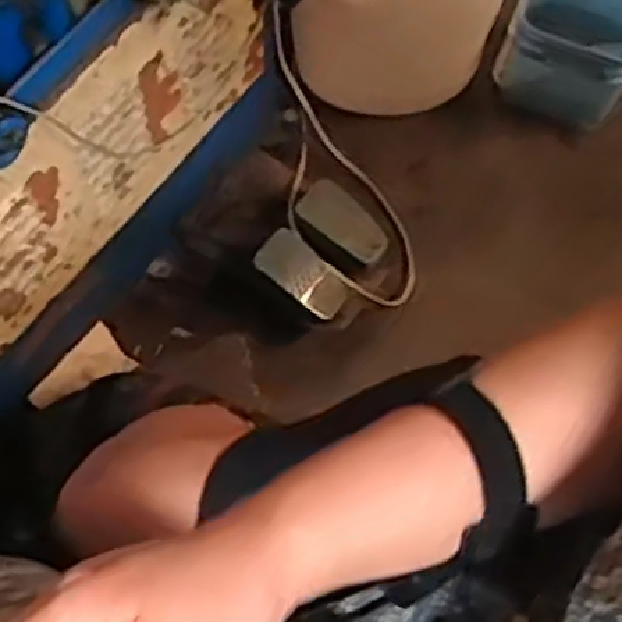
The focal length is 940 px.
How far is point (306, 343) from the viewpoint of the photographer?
1.351 metres

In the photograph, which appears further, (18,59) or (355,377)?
(355,377)

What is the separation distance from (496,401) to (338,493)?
83 millimetres

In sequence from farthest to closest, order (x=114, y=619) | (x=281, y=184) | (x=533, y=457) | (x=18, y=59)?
1. (x=281, y=184)
2. (x=18, y=59)
3. (x=533, y=457)
4. (x=114, y=619)

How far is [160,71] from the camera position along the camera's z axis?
105.3 centimetres

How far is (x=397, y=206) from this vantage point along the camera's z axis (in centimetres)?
161.7

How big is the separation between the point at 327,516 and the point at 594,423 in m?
0.122

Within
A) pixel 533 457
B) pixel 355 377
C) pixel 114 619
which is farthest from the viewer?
pixel 355 377

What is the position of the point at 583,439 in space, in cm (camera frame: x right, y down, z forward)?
(11.3, 5.3, 40.0)

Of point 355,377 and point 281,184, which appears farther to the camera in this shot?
point 281,184

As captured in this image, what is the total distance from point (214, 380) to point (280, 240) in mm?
266

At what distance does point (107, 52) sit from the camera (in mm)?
957

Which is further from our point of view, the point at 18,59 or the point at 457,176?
the point at 457,176

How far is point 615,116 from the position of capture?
1563mm

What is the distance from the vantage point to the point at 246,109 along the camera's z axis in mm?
1464

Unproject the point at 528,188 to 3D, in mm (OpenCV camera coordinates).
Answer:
(368, -209, 1637)

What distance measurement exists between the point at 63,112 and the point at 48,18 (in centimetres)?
9.1

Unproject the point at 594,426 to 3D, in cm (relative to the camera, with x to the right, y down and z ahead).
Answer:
(11.7, 4.8, 40.0)

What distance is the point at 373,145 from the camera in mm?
1569

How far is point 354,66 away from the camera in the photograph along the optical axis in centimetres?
147.2

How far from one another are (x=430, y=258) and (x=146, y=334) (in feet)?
1.757

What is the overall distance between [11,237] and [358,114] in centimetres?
74.1

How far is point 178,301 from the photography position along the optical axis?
141.6 cm
